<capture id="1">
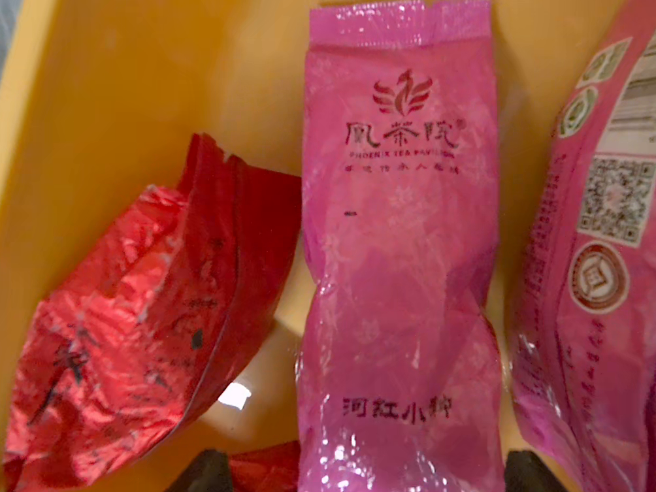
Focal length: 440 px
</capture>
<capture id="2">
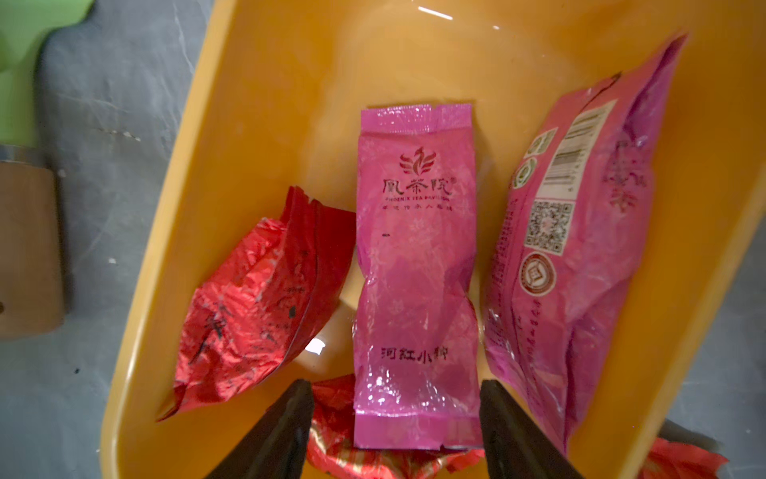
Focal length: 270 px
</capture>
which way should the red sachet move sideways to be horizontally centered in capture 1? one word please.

Right

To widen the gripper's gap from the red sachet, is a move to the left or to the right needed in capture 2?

Right

